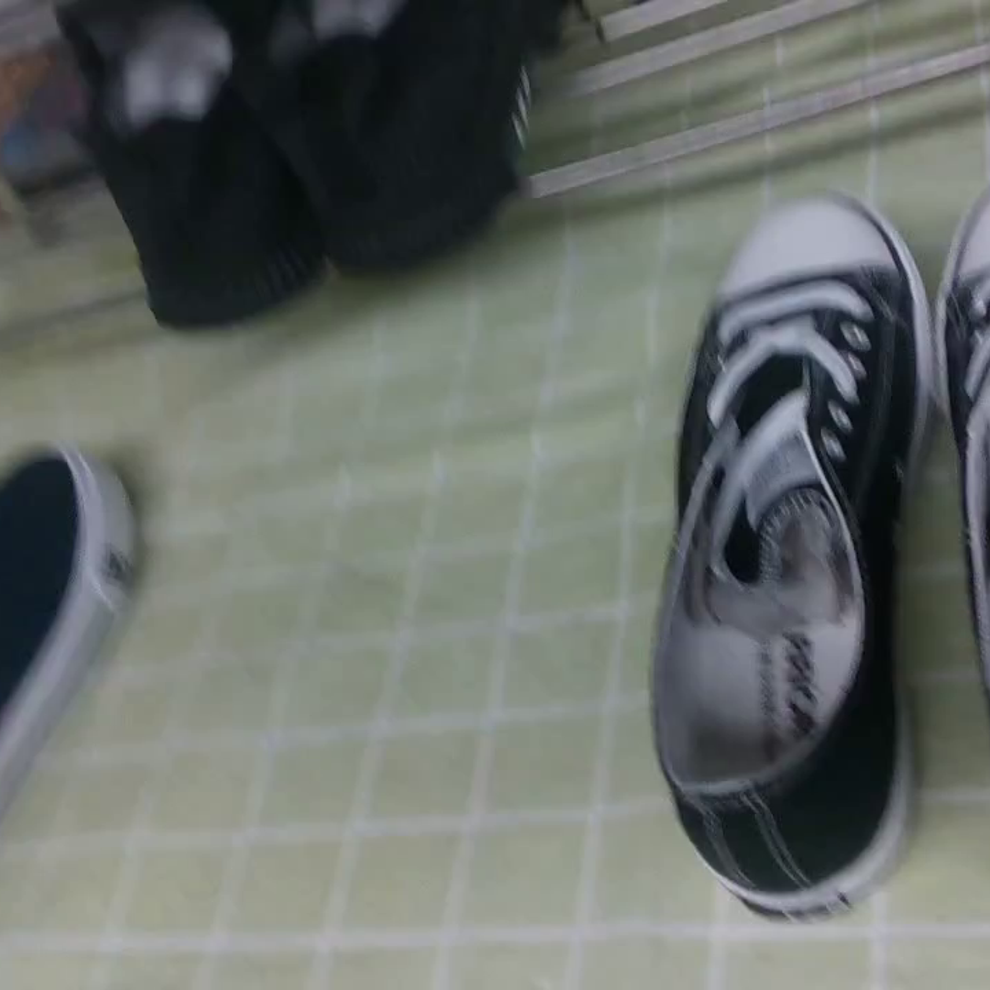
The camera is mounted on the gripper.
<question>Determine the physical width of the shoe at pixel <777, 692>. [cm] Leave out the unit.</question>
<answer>6.5</answer>
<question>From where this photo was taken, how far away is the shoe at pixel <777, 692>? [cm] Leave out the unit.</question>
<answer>39.1</answer>
